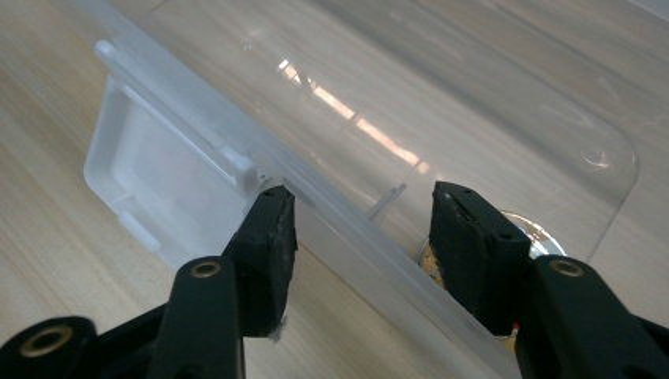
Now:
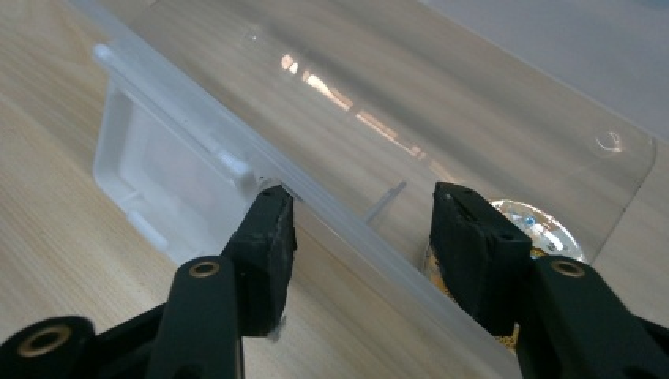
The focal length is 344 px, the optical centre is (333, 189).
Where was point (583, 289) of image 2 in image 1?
on the gripper
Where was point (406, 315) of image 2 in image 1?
hidden
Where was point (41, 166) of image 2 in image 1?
hidden
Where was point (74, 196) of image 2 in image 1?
hidden
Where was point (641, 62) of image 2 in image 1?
out of view
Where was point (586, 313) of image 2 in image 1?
on the gripper
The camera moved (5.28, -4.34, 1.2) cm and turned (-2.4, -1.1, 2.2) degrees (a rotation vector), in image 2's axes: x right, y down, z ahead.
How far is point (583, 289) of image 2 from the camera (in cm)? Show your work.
In image 1: it moves with the camera, so can't triangulate
Depth ~ 6.1 cm
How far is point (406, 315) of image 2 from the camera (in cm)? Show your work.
In image 1: hidden, so can't triangulate
Depth ~ 16.6 cm
